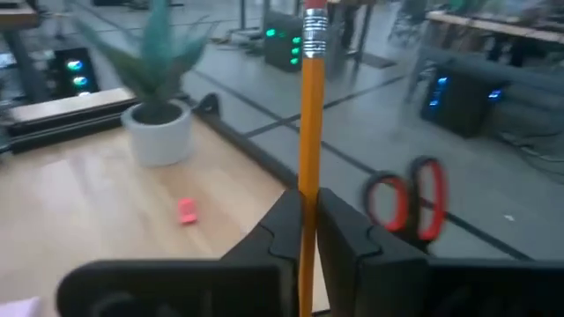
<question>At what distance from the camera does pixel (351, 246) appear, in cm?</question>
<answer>Roughly 6.7 cm</answer>
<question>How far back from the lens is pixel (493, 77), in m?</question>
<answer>Roughly 2.165 m</answer>
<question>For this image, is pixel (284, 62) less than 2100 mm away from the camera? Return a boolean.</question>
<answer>False</answer>
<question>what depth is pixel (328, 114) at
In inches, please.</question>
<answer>Roughly 101.8 in</answer>
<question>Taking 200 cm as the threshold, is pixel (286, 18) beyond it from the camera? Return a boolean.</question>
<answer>True</answer>
